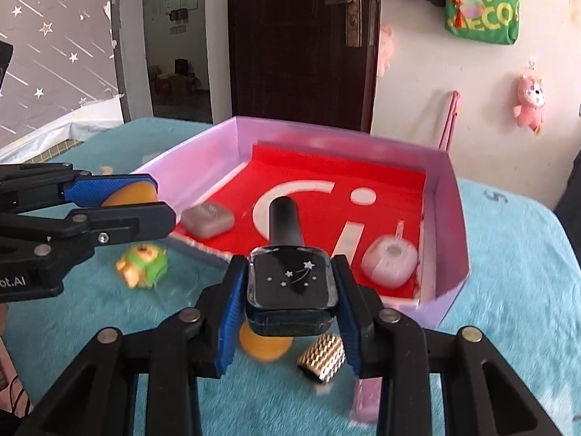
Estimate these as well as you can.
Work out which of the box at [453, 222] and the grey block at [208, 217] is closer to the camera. the box
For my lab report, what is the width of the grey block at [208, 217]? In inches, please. approx. 2.0 in
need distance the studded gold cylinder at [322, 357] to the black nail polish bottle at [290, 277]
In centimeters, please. approx. 8.8 cm
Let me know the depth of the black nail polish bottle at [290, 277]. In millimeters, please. approx. 102 mm
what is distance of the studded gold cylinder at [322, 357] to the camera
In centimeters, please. approx. 15.2 cm
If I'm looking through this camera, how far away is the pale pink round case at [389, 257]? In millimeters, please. approx. 219 mm
